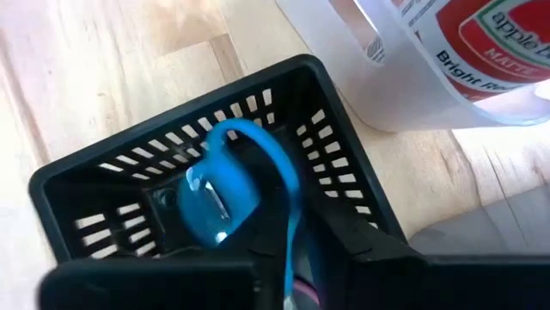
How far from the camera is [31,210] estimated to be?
0.15 metres

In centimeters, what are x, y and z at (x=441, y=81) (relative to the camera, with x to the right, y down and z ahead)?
(4.8, -2.1, 7.9)

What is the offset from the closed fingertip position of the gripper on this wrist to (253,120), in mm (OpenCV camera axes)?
(-19, -34, 18)

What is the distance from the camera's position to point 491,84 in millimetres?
75

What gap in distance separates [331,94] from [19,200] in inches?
6.71

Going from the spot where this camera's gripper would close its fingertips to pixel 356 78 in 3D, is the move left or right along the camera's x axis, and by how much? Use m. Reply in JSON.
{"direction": "right", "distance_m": 0.027}

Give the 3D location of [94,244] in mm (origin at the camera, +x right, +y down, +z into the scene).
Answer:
(-68, 34, 107)

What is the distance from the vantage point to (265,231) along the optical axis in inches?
2.75

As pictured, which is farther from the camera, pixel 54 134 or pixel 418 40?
pixel 54 134

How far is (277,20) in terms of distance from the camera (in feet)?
0.52

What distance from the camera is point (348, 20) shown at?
161 millimetres

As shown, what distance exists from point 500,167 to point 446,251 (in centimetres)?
5.7

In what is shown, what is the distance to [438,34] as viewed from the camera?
0.252ft

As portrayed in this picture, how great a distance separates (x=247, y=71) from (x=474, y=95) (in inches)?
4.31

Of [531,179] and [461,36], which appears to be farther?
[531,179]

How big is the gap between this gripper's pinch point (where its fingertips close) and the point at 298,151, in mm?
43

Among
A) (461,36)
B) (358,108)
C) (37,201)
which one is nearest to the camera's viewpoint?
(461,36)

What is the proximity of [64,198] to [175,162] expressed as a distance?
45 millimetres

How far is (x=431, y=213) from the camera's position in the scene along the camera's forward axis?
0.502 ft

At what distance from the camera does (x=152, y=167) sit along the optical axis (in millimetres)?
129

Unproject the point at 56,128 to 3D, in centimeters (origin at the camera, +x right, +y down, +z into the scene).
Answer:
(-11.9, -1.4, 15.2)

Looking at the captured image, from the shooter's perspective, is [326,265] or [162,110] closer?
[326,265]

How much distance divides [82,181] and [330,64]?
0.406ft

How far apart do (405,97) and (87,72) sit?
16.2 cm

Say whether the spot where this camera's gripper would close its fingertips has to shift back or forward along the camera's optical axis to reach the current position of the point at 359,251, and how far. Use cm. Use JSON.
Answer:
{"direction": "back", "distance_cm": 4.9}

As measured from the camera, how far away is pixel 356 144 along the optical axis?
104 mm

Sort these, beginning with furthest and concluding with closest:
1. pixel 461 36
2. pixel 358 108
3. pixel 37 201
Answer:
pixel 358 108
pixel 37 201
pixel 461 36
